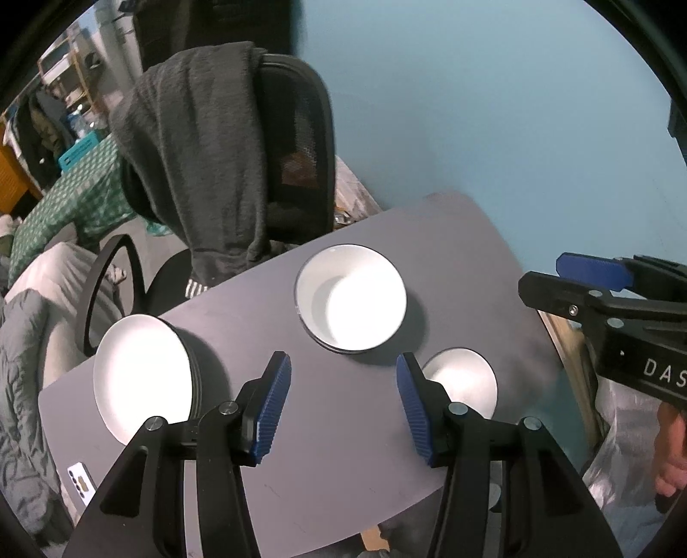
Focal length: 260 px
- range to the small bowl at 464,382: 11 inches
- the grey table at 335,429 camera depth: 11 inches
- viewer distance to point 506,389: 12 inches
- farther target (the black office chair at 296,150, point 160,294): point 160,294
